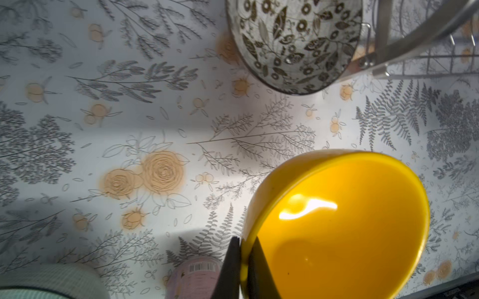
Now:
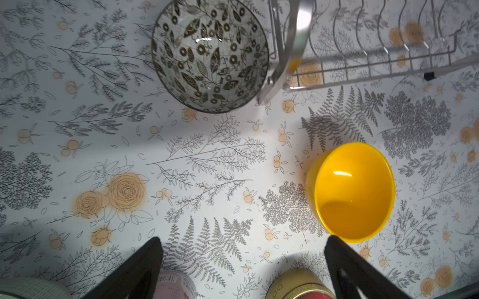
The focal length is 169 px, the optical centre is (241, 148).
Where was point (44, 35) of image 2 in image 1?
out of view
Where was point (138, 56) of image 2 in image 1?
[184, 2]
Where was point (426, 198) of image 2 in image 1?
[449, 200]
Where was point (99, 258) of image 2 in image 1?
[131, 242]
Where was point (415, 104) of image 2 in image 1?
[464, 106]
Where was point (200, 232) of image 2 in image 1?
[238, 221]
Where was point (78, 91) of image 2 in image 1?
[105, 39]
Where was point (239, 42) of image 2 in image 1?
[315, 3]
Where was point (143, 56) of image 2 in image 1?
[191, 4]
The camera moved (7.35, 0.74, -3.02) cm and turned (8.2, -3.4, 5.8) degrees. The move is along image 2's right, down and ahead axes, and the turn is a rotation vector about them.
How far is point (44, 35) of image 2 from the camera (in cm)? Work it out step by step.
In image 1: out of view, so can't triangulate
Depth by eye ≈ 19.2 cm
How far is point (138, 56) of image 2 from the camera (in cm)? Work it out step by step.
In image 1: (184, 2)
Lens distortion: small, but non-square pixels can throw off triangulation
Depth by eye ≈ 21.1 cm
